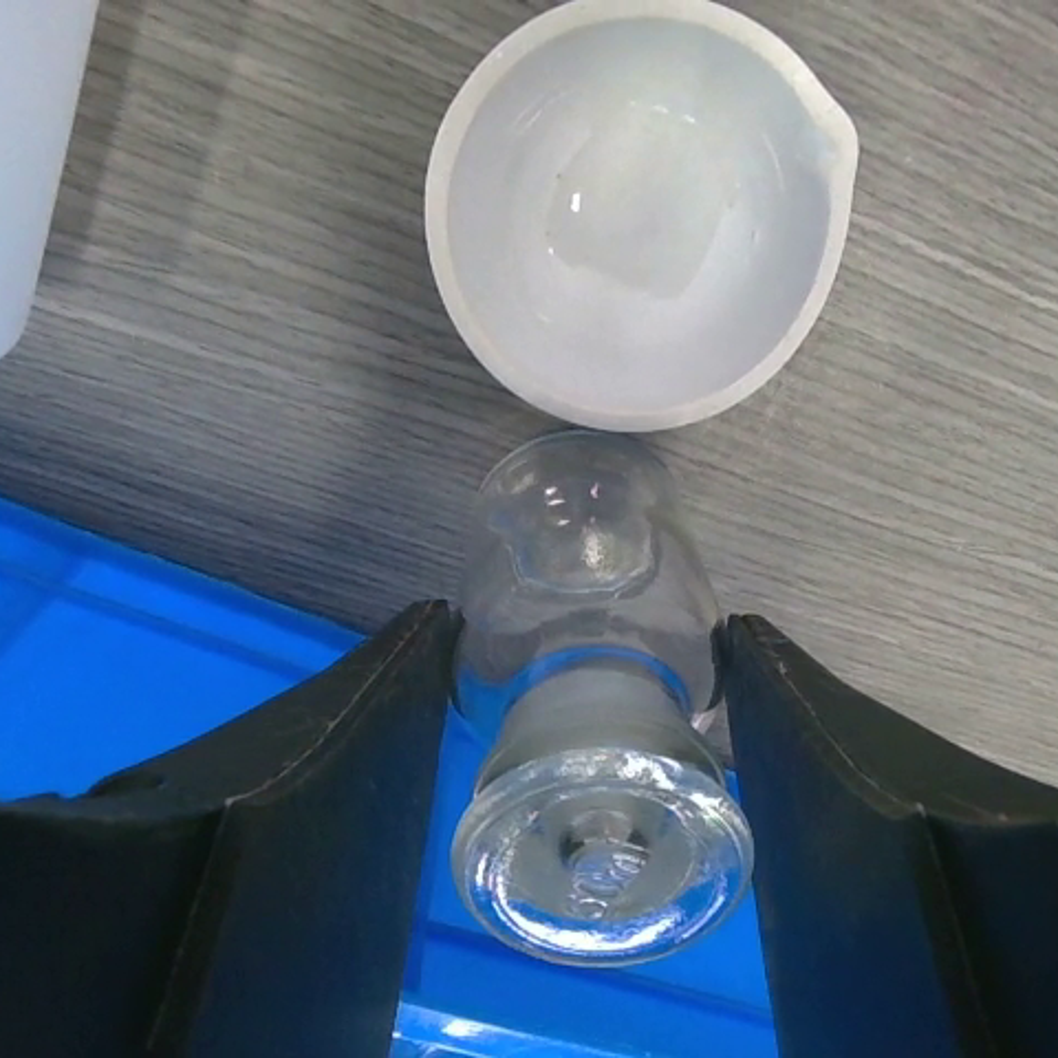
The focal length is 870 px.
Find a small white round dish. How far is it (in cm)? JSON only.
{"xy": [644, 164], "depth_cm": 13.4}
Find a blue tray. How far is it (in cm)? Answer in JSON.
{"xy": [3, 715], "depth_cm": 13.3}
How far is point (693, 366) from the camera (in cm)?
14.7
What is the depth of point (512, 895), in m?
0.110
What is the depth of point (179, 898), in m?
0.053
